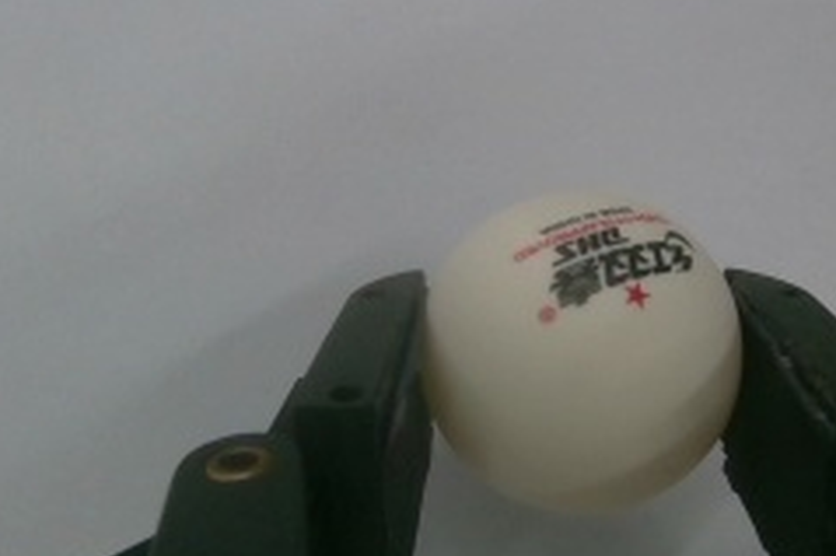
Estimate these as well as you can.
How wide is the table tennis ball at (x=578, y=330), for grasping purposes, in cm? 3.1 centimeters
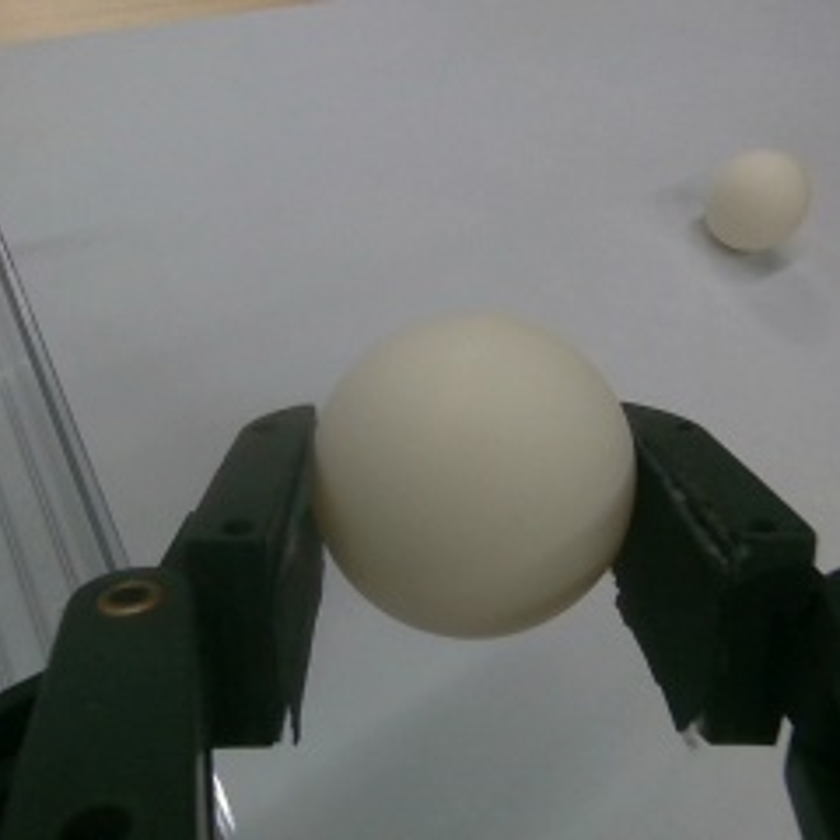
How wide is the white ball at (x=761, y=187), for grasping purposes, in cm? 3.5 centimeters
